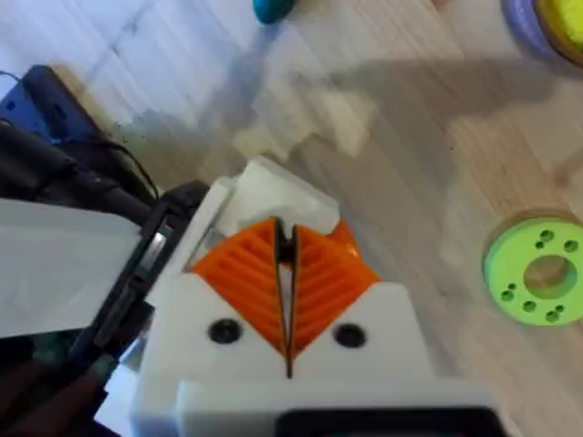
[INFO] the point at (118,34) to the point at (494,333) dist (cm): 41.9
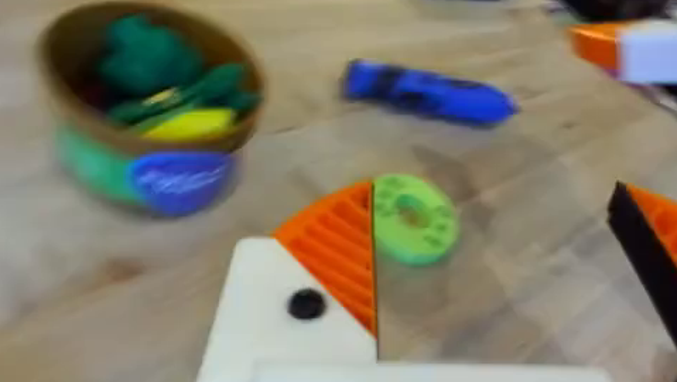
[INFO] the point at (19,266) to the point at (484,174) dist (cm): 42.2
